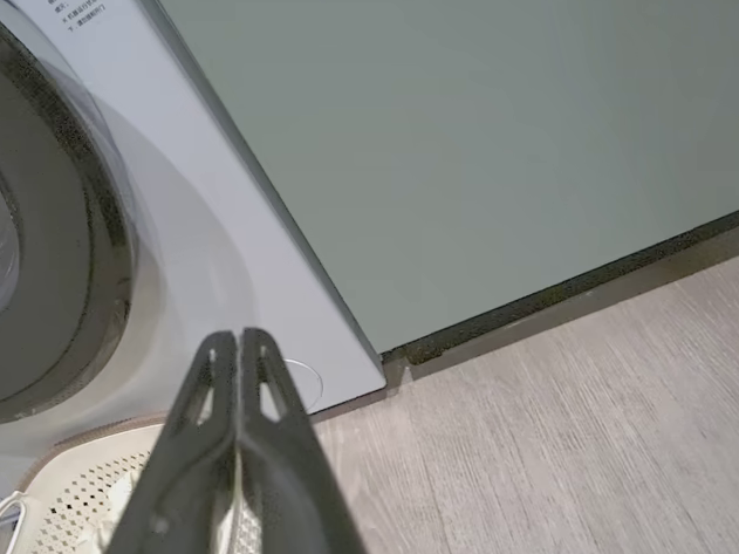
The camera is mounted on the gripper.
Estimate how far from the lens pixel column 686, row 284 is.
Answer:
Looks like 26.5 inches.
Looking at this photo, is pixel column 540, row 158 or pixel column 117, row 252 farther from where the picture was taken?
Answer:
Pixel column 540, row 158 is farther.
If you measured straight from pixel column 33, row 163 to pixel column 540, row 158 with a ruler, what would you get?
Answer:
~15.5 inches
If you measured from the camera, would pixel column 79, row 356 or pixel column 33, row 163 be closer?
Answer:
Going with pixel column 33, row 163.
From where this photo was taken, how far away is pixel column 426, row 533?
Answer:
Somewhere near 22.0 inches.
How far does pixel column 559, row 156 lie from the point of view of this shot?
Answer:
The depth is 19.9 inches.
